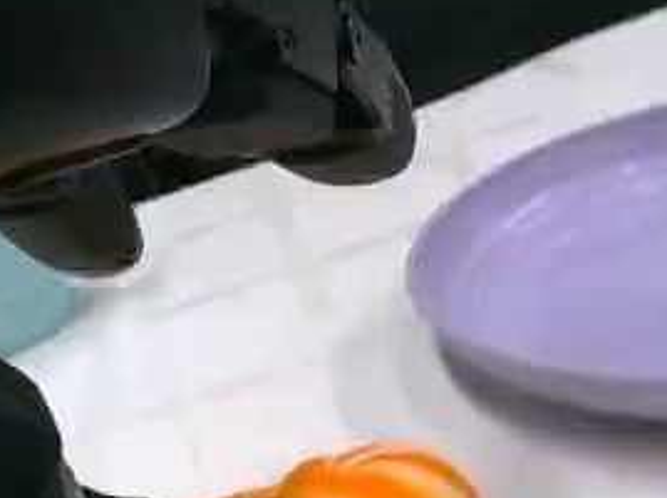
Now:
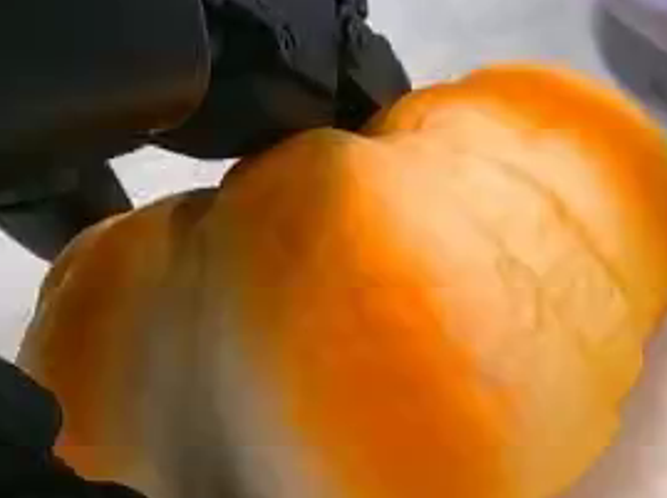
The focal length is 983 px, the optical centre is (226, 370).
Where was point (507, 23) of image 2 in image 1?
[379, 339]
